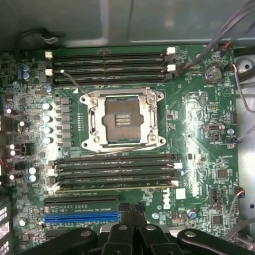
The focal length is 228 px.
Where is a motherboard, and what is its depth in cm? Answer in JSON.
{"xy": [192, 116], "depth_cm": 28.1}
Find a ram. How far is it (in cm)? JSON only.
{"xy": [112, 182], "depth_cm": 27.9}
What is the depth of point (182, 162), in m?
0.282
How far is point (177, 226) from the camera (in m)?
0.282
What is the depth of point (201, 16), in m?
0.222
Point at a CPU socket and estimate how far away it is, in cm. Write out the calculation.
Position in the image: (118, 120)
Edge pixels: (88, 121), (157, 118)
Apparent size = √((157 - 88)² + (121 - 118)²) = 69 px
Real size ≈ 8.3 cm
Distance = focal length × real size / apparent size = 228 × 8.3 / 69 = 27.4 cm
